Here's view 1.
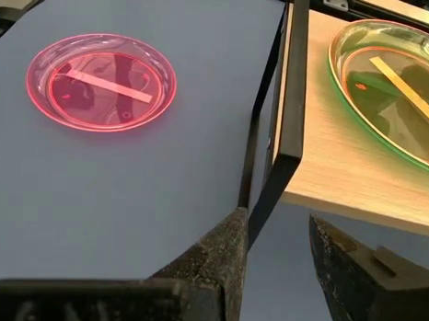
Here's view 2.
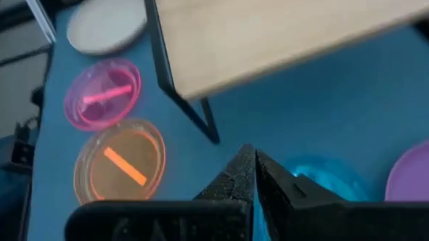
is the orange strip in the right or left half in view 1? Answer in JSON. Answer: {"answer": "right"}
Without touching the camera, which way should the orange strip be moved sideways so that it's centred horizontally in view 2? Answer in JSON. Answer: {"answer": "right"}
